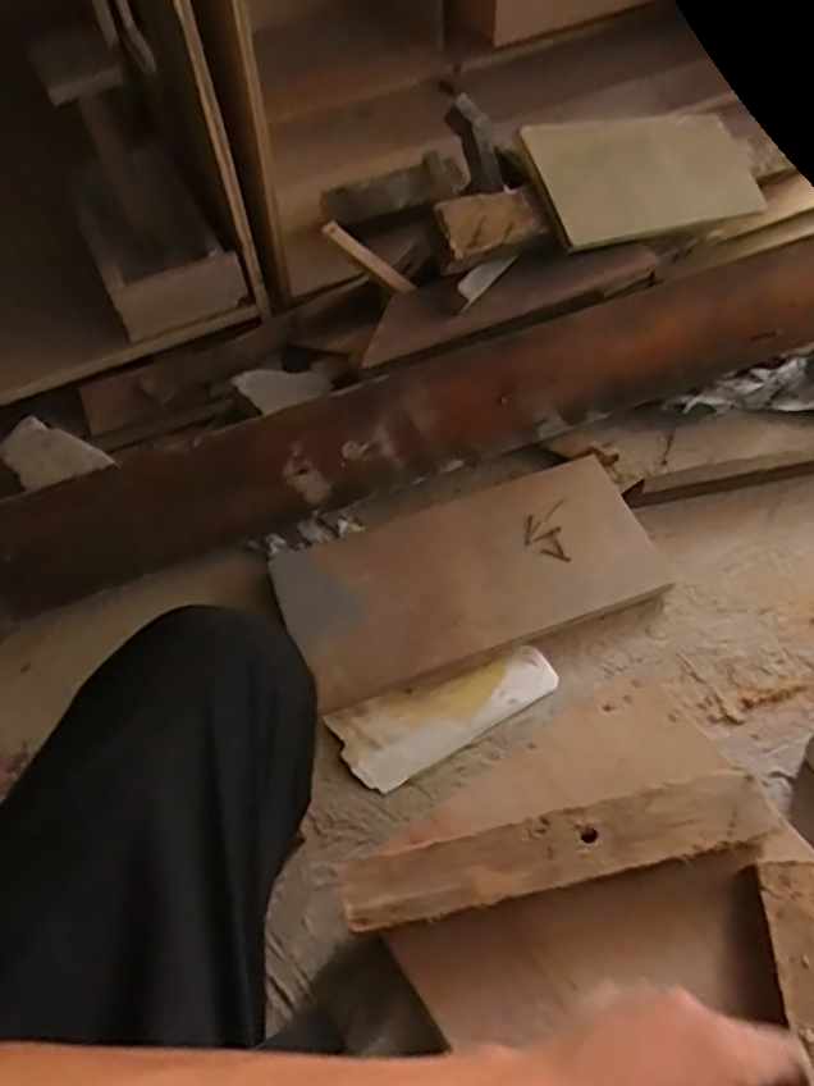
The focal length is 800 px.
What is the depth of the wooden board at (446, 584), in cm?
81.0
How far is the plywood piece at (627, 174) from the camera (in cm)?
94.4
